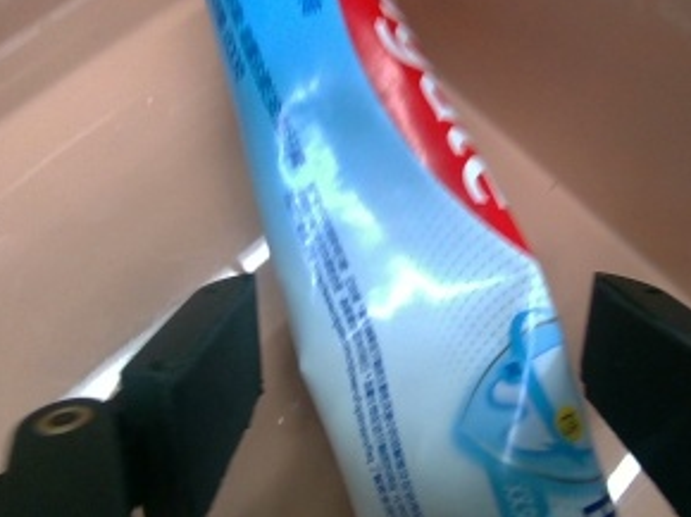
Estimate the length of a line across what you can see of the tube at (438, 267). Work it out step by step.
Physical span ≈ 4.7 cm
Endpoints: (290, 312), (523, 242)
Apparent span = √((523 - 290)² + (312 - 242)²) = 243 px
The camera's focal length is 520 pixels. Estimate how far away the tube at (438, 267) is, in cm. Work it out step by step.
Depth = focal length · physical span / apparent span = 520 · 4.7 / 243 = 10.1 cm
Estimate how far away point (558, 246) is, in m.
0.127
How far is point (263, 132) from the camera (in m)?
0.106
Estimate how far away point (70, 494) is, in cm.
5.1
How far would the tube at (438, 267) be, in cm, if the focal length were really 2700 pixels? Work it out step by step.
Depth = focal length · physical span / apparent span = 2700 · 4.7 / 243 = 52.2 cm
